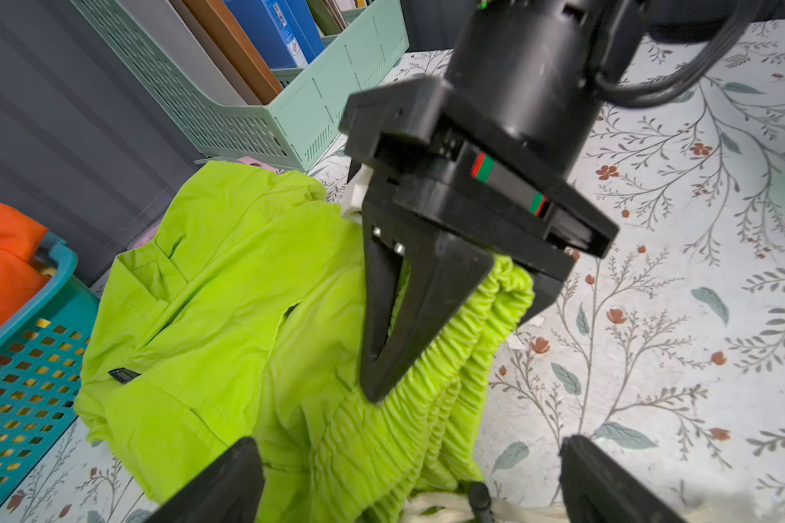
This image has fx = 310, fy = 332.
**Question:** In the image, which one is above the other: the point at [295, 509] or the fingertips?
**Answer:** the fingertips

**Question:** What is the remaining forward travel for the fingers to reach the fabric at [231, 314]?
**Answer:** ~18.4 centimeters

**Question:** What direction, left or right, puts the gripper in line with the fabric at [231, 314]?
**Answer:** left

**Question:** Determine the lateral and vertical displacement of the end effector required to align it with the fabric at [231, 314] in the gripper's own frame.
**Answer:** 16.7 centimeters to the left; 7.5 centimeters down

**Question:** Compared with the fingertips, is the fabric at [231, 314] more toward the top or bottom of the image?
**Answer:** top

